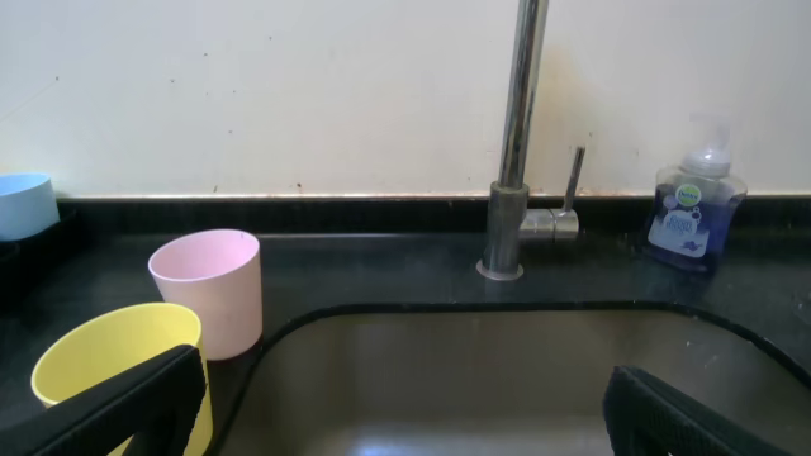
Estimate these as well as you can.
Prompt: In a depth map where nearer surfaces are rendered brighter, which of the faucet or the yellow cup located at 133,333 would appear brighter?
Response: the yellow cup

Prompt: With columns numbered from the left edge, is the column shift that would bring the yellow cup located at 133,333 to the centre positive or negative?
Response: positive

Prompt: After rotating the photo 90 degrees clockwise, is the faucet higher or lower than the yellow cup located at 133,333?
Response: lower

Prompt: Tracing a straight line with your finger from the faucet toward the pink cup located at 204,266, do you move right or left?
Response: left

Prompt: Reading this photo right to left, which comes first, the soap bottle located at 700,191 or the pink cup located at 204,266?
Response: the soap bottle

